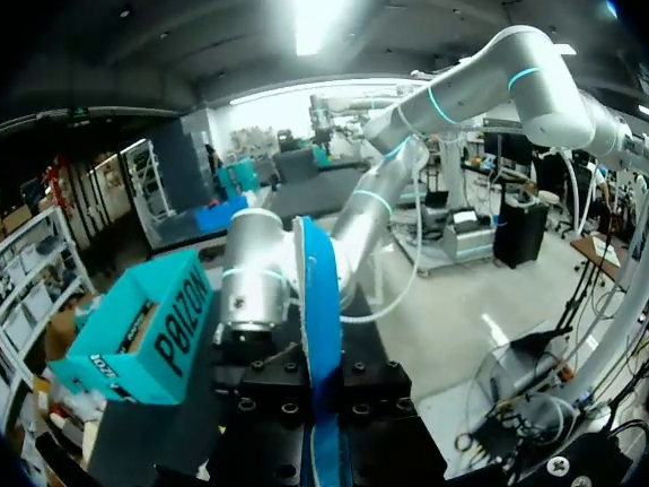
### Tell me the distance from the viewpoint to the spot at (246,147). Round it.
505 cm.

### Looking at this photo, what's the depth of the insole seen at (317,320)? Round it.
9 cm.

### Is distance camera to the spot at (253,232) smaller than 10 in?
No.

